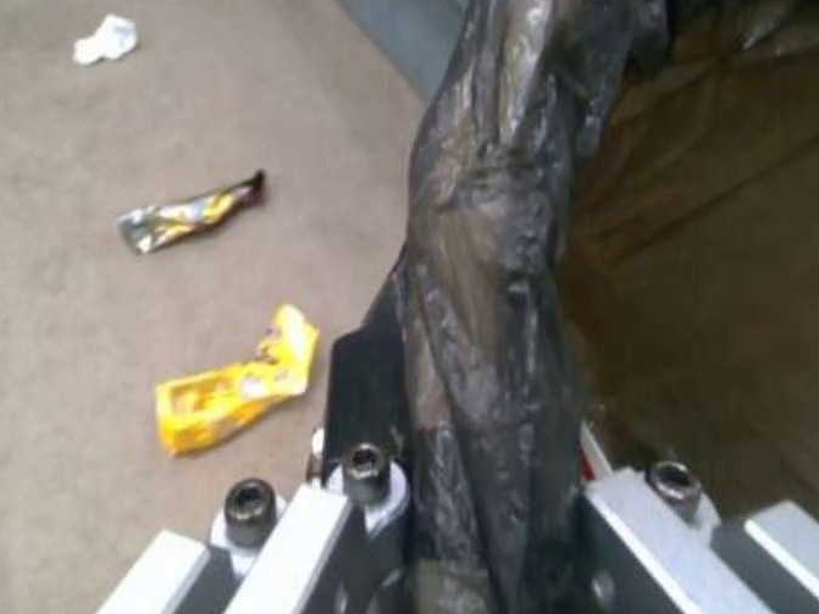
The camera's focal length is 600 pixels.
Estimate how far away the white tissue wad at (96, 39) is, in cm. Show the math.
Actual span ≈ 10.6 cm
Edge pixels: (74, 44), (136, 32)
Span in pixels = √((136 − 74)² + (44 − 32)²) = 63 px
Depth = focal length × actual span / span in pixels = 600 × 10.6 / 63 = 101.0 cm
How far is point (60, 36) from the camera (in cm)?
106.4
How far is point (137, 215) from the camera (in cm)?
76.6
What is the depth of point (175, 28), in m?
1.095
